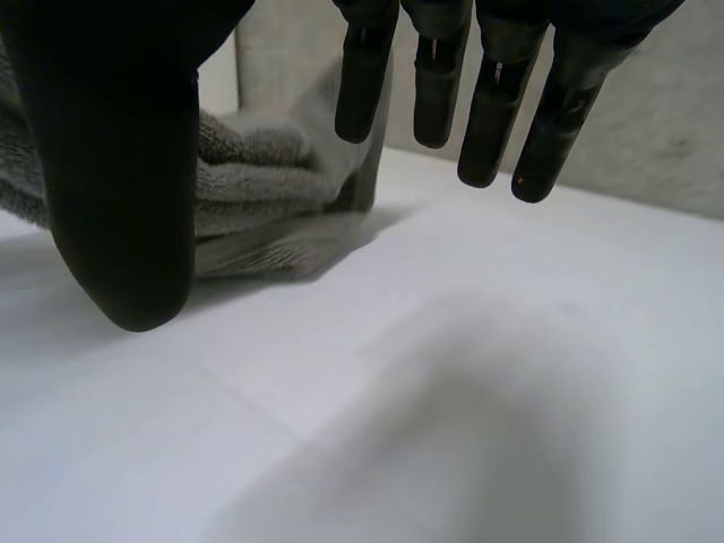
* **pixel (712, 156) camera distance (millimeters):** 499
* **pixel (661, 365) farther than pixel (434, 445) by (millimeters):** 54
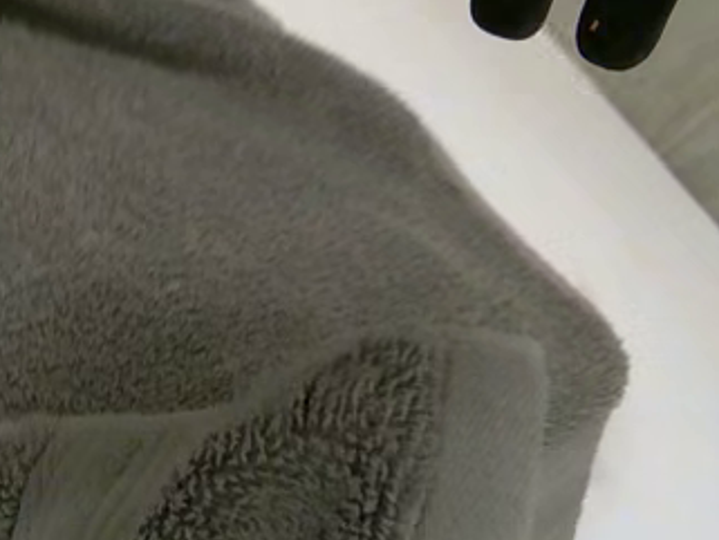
* **pixel (314, 1) camera distance (millimeters):** 534
* **pixel (670, 131) farther than pixel (699, 406) by (millimeters):** 223
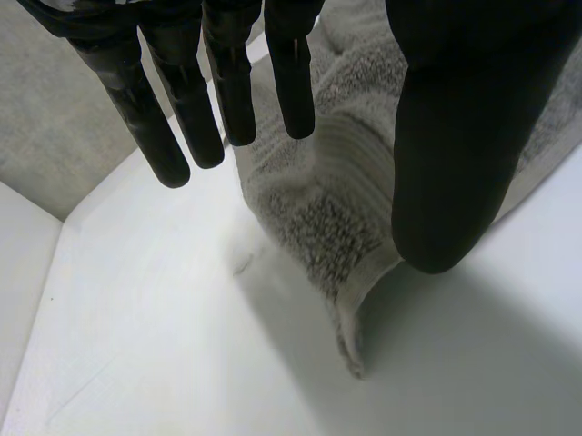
* **pixel (118, 157) camera distance (millimeters):** 702
* **pixel (1, 163) farther than pixel (13, 241) by (millimeters):** 89
